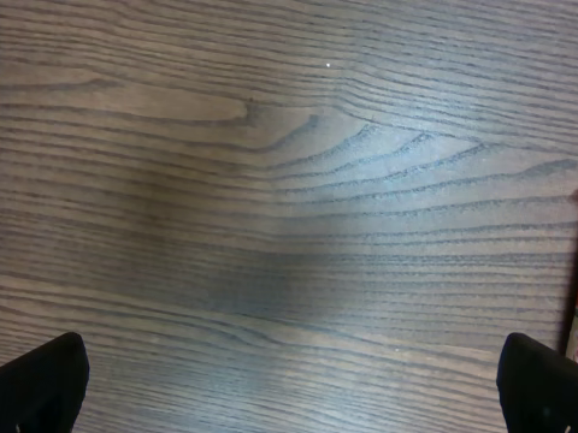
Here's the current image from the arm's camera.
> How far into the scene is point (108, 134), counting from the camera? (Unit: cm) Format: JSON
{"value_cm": 21.9}
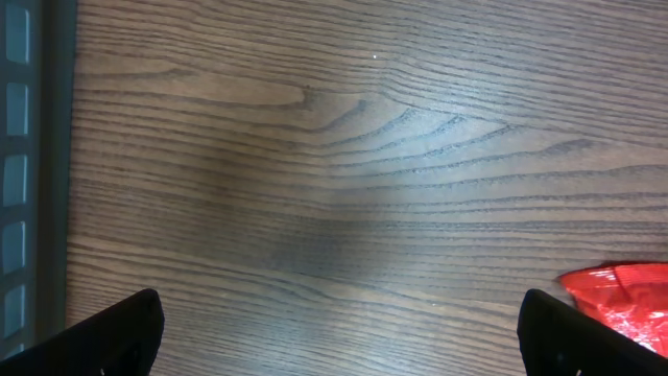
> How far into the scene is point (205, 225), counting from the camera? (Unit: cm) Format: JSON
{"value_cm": 22.9}
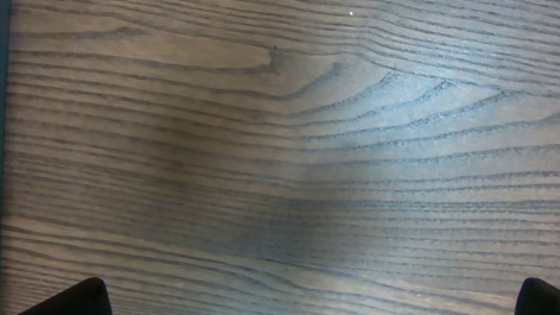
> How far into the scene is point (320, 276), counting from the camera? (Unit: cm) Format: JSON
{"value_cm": 23.1}
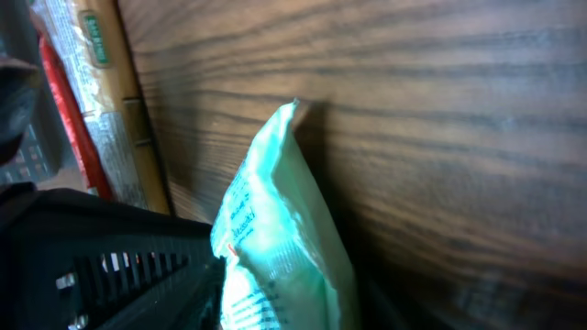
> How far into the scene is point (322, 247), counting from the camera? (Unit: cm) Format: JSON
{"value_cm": 8.1}
